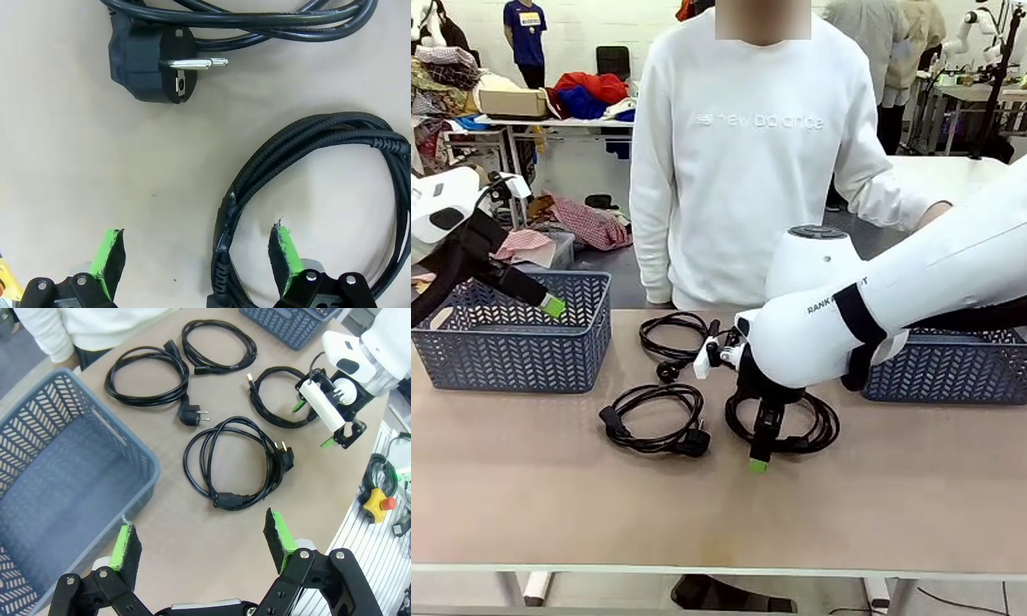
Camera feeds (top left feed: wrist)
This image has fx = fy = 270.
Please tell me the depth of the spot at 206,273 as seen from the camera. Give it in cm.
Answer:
About 17.4 cm
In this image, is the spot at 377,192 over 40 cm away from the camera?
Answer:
Nope
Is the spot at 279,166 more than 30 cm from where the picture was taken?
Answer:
Nope
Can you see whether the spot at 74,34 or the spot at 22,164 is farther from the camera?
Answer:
The spot at 22,164
